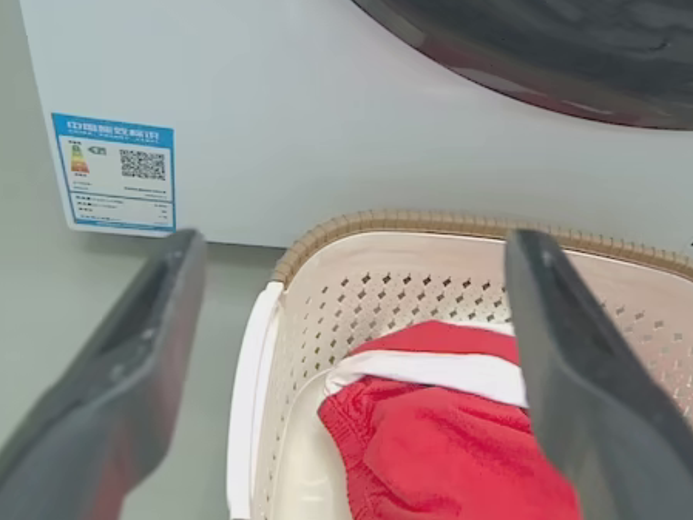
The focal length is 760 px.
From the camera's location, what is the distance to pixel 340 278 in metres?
0.450

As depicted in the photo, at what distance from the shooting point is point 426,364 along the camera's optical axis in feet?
1.480

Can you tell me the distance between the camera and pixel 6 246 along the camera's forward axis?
510mm

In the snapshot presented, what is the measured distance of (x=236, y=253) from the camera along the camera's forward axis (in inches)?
21.94

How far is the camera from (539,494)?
0.414m

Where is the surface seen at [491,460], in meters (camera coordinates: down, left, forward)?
(0.109, -0.080, 0.418)

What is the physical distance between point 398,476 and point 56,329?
0.238 meters

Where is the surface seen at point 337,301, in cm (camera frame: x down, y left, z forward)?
(2.4, 0.4, 45.4)

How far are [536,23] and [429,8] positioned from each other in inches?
2.09

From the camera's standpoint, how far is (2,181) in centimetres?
53.5

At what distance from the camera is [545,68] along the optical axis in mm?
388

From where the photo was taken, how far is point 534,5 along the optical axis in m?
0.360

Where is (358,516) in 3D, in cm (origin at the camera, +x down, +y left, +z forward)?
(14.0, -0.8, 42.1)

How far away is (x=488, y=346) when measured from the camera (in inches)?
18.13
